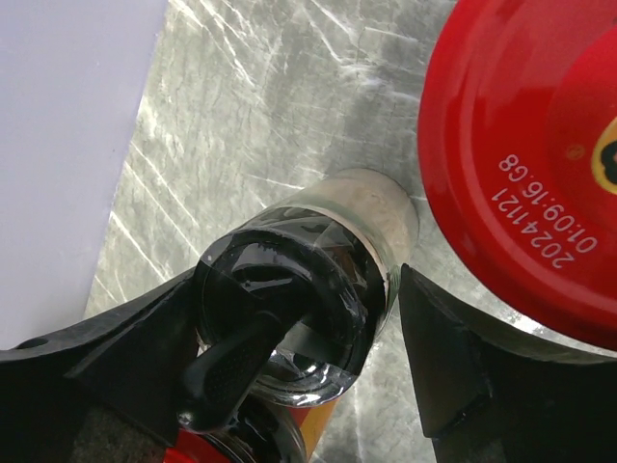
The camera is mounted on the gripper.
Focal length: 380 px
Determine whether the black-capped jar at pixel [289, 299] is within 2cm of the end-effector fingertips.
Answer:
No.
